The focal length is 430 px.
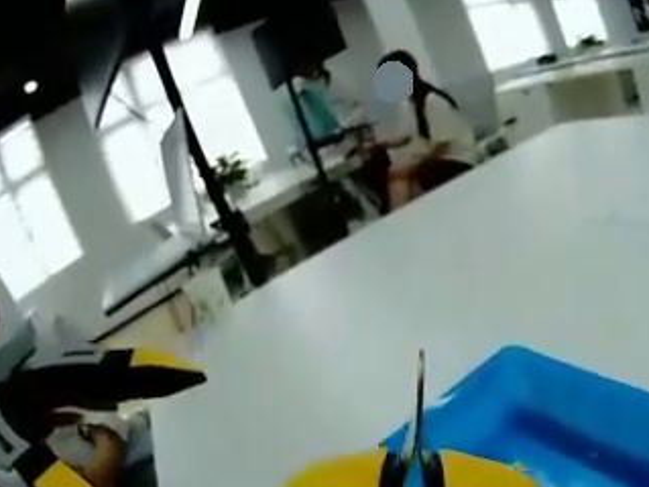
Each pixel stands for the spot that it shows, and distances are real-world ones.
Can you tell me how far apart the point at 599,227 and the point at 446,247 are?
8.50 inches

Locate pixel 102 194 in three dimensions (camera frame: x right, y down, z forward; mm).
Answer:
(-2211, -464, 3828)

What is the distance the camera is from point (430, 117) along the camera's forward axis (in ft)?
6.64

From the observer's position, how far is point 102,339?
12.886 feet

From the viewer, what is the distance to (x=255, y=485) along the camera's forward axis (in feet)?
0.99

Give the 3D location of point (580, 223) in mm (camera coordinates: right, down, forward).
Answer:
(316, -26, 466)

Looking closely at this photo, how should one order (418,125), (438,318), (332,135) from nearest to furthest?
(438,318)
(332,135)
(418,125)

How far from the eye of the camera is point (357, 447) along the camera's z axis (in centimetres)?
29.9

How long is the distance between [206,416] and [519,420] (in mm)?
326

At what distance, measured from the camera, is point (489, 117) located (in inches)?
87.40

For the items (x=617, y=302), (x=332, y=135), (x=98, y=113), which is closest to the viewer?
(x=617, y=302)

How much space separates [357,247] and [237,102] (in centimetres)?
387.1

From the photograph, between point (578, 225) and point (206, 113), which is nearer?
point (578, 225)

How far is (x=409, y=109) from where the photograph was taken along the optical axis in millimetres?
2064

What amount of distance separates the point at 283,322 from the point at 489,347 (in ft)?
1.03

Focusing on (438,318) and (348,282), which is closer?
(438,318)

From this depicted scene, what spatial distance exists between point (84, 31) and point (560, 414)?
102.9 cm

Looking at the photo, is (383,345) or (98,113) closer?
(383,345)

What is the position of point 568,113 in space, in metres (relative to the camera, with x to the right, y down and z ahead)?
(1.780, -0.991, 2.719)

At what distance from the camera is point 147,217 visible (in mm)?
3996

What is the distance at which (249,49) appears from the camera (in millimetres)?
4181

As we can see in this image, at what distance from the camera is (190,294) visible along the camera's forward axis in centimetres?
66.7

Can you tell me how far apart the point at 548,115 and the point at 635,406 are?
3.11m
